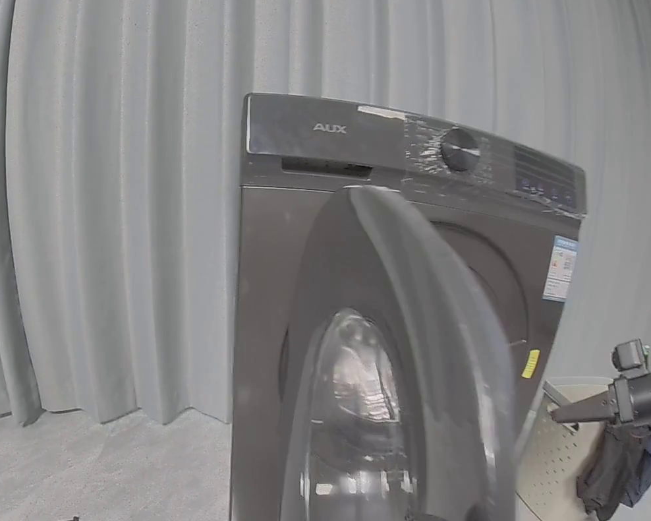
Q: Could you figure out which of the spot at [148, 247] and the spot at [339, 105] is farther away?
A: The spot at [148, 247]
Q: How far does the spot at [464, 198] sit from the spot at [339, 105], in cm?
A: 22 centimeters
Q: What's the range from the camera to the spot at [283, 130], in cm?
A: 44 centimeters
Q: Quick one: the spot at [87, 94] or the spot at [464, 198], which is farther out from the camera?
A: The spot at [87, 94]
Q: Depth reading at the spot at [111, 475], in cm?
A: 67 centimeters
